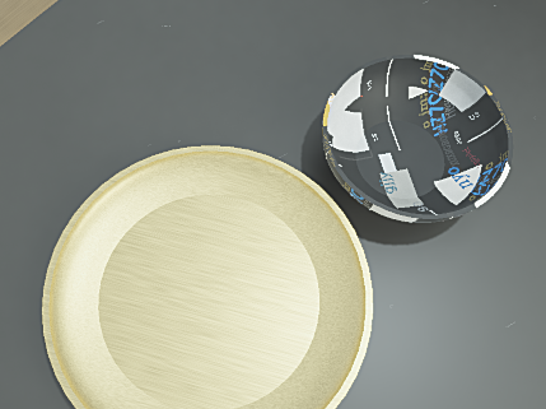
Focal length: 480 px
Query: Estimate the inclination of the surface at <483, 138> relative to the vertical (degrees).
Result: 36
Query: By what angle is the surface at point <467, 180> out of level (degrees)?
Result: 42
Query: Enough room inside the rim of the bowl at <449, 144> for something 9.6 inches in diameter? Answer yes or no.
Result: no
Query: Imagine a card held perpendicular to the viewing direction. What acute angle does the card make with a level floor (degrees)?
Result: 24
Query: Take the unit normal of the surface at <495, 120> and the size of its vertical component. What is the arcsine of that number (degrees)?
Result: 12
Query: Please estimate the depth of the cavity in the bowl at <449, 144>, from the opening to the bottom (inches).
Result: 1.4
